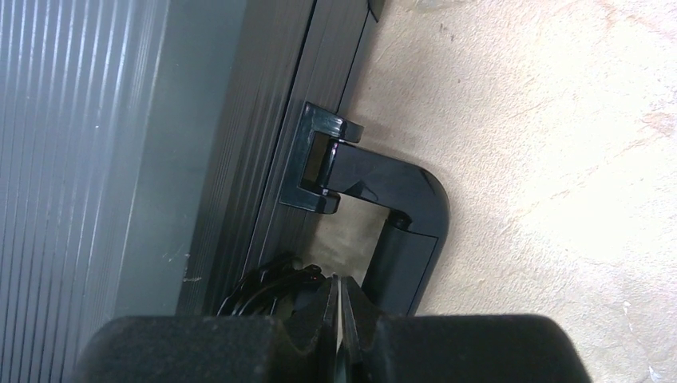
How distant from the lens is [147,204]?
83 millimetres

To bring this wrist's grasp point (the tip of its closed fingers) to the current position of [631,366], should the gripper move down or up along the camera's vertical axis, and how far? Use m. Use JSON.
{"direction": "down", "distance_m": 0.031}

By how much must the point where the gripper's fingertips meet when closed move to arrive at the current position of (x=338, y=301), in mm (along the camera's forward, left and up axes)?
(-37, 0, 3)

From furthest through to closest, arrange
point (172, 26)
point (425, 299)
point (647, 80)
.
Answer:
point (425, 299), point (647, 80), point (172, 26)

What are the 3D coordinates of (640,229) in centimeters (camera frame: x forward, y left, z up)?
(12.8, -11.1, -1.3)

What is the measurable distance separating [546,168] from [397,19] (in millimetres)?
89

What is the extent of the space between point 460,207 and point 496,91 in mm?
50

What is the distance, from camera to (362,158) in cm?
12.4

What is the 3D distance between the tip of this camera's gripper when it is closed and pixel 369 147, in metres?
0.063

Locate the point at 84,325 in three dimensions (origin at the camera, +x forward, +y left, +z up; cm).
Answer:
(9.4, 7.2, -3.6)

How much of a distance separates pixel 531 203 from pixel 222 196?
0.119 m

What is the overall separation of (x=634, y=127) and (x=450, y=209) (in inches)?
2.86

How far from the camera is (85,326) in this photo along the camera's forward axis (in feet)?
0.309

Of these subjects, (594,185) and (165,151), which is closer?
(165,151)

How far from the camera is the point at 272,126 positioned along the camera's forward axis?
0.344ft

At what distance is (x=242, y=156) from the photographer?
0.314 ft

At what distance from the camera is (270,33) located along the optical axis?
0.285ft

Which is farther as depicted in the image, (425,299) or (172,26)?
(425,299)

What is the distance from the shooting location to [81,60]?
0.085 metres

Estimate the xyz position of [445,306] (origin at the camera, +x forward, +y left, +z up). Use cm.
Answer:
(15.8, -4.6, -5.1)

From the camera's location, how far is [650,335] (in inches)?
5.14

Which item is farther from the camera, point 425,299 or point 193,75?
point 425,299

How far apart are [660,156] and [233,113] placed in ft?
0.483

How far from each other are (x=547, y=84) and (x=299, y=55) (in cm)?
9.8

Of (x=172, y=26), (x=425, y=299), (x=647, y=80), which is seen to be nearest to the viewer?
(x=172, y=26)

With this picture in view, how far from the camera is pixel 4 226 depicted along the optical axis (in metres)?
0.104

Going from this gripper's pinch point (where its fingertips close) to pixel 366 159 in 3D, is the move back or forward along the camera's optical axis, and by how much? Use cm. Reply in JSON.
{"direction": "back", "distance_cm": 2.1}
